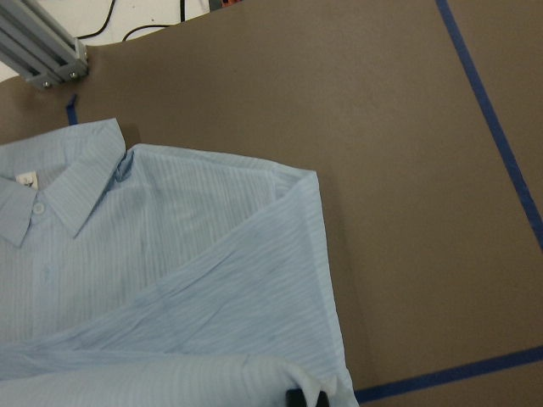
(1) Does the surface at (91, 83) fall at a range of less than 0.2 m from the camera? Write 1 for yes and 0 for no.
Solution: 0
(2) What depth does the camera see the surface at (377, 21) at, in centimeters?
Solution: 39.0 cm
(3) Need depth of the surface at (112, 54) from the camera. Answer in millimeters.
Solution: 432 mm
